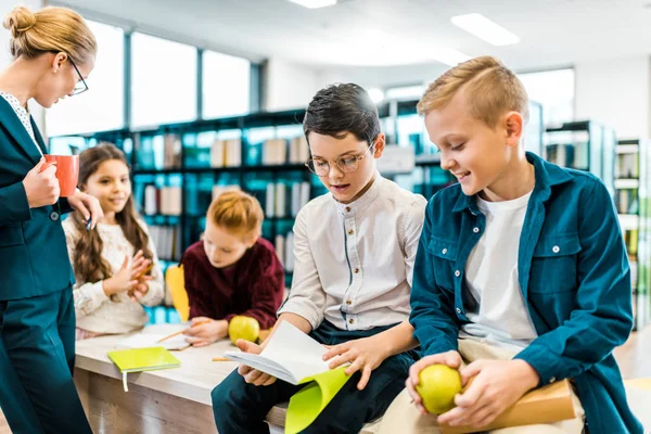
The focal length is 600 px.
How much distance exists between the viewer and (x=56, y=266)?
1727 mm

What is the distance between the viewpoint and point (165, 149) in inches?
237

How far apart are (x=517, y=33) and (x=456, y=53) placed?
1180 mm

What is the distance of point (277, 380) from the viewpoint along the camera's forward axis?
1.50m

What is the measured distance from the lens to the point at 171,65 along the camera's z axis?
792cm

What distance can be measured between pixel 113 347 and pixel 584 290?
5.13 ft

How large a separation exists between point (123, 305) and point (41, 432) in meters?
0.69

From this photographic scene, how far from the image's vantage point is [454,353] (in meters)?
1.18

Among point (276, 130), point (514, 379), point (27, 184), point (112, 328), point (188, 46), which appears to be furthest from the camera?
point (188, 46)

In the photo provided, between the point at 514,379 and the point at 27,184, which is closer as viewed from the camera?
the point at 514,379

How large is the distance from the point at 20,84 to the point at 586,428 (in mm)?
1647

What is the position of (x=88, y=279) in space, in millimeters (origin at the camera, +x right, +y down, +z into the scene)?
(-889, 234, 2246)

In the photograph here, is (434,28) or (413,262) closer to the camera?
(413,262)

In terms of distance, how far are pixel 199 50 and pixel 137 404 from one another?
22.9 ft

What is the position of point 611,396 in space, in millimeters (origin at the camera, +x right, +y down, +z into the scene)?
(589, 370, 1233)

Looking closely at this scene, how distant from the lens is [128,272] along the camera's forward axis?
6.88 ft

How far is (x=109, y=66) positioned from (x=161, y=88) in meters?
0.86

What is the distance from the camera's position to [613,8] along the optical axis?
6410 millimetres

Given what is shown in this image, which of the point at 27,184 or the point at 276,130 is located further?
the point at 276,130

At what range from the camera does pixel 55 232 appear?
5.75 ft

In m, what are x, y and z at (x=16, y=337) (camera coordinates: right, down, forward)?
(-0.84, 0.33, 1.63)

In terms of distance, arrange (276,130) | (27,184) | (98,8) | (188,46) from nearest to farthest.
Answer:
(27,184)
(276,130)
(98,8)
(188,46)

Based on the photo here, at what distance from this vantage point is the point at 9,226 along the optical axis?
5.38 feet
